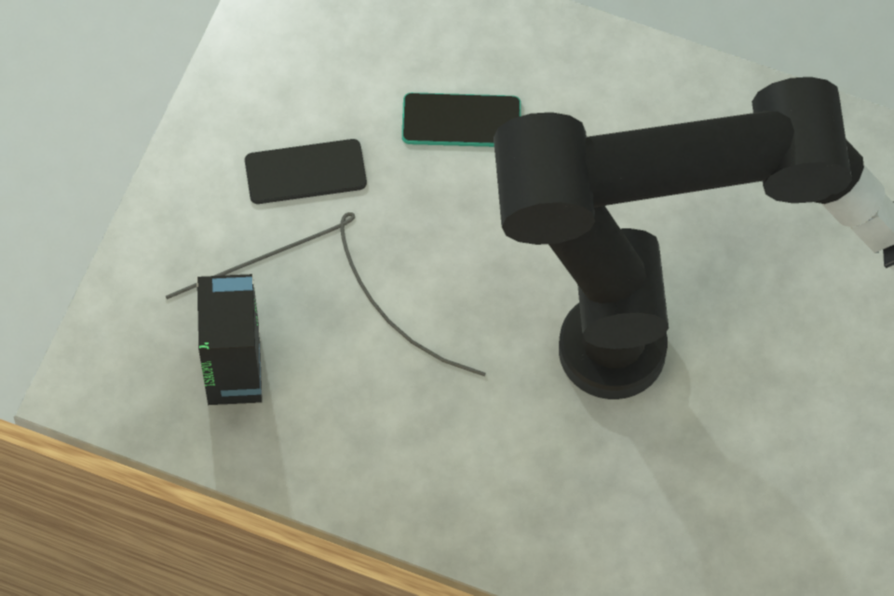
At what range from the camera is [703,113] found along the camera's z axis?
364.6 centimetres

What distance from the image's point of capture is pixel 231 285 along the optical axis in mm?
3358

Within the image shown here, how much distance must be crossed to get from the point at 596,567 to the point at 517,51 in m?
0.698

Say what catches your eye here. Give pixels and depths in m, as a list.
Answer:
- phone (455,118): 3.630 m

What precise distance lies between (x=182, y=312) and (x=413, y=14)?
504mm

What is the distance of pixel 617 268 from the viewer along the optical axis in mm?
3231

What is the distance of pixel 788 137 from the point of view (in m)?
3.186

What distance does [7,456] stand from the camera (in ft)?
9.884

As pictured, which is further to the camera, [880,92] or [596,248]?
[880,92]

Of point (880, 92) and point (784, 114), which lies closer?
point (784, 114)

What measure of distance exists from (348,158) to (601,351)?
425 mm

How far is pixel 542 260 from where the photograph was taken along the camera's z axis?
3556 millimetres

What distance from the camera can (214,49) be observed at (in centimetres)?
367.9

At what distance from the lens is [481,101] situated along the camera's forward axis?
3.641 meters

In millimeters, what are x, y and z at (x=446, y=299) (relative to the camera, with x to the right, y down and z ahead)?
(-1, 2, 3532)

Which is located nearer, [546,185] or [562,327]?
[546,185]

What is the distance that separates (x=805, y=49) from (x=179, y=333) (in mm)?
1379

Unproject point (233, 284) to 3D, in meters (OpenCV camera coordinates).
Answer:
(-0.247, -0.016, 3.358)
